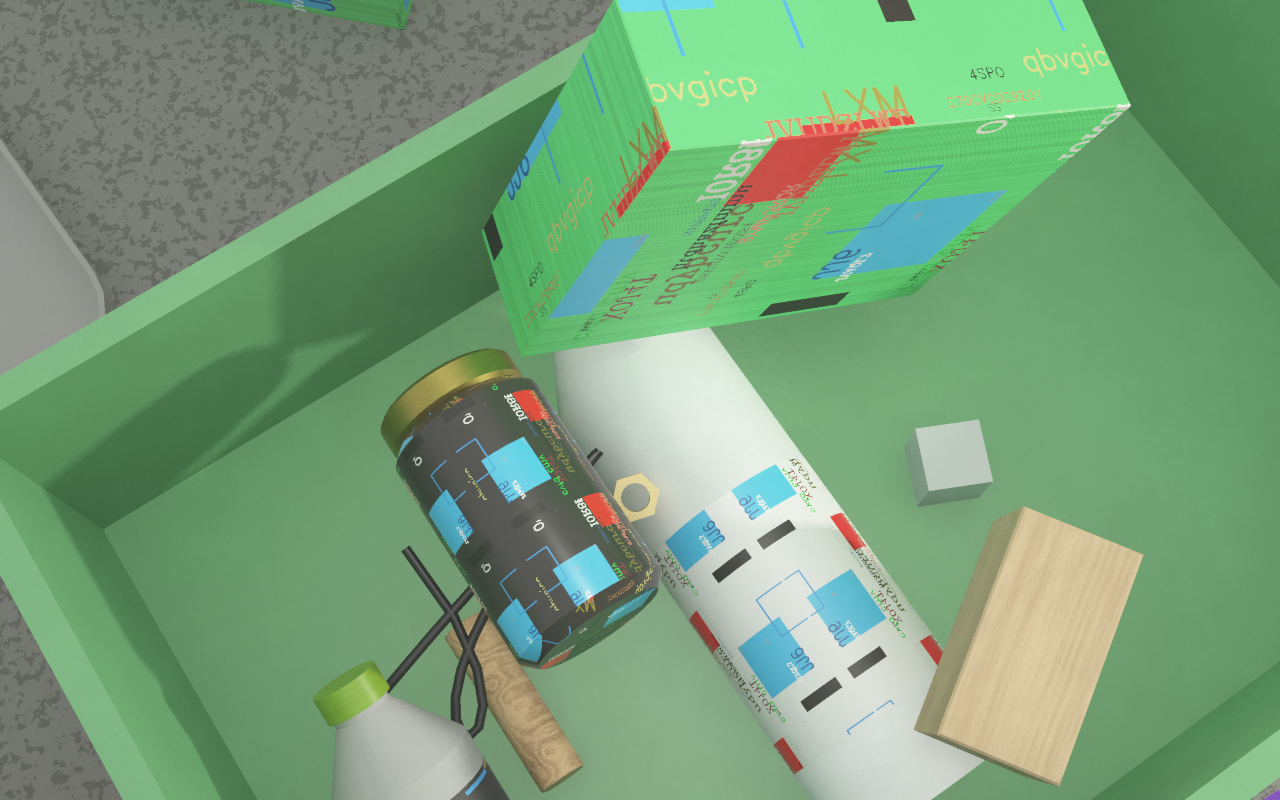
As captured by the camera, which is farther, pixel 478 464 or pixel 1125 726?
pixel 1125 726

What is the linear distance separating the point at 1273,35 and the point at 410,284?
41.5 cm

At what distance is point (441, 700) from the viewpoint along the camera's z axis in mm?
731

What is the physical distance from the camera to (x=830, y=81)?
1.836 feet

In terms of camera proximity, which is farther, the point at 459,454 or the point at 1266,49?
the point at 1266,49

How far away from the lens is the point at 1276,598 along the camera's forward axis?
749 mm

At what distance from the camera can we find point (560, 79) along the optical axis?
0.647 m

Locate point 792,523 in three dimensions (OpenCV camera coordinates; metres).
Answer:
(0.067, 0.054, 0.671)

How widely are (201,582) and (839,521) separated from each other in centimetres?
31.3

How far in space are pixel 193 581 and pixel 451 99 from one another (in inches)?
11.50

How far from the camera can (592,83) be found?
0.564m

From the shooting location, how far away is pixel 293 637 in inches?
29.15

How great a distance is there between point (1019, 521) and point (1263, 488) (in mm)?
237

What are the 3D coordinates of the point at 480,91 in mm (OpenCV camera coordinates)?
(-88, -169, 837)

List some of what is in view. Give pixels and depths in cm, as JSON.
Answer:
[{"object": "box", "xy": [784, 157], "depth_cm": 55.6}, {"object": "bottle", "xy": [764, 565], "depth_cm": 66.4}]

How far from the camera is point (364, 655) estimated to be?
2.421 ft

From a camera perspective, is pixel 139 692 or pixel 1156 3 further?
pixel 1156 3

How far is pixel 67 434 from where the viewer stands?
0.650 m
